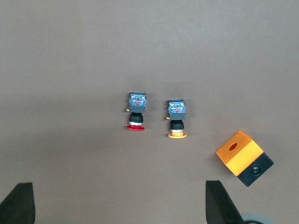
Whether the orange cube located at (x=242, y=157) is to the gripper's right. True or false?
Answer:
True.
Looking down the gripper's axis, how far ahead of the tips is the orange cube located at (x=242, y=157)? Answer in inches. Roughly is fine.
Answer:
15
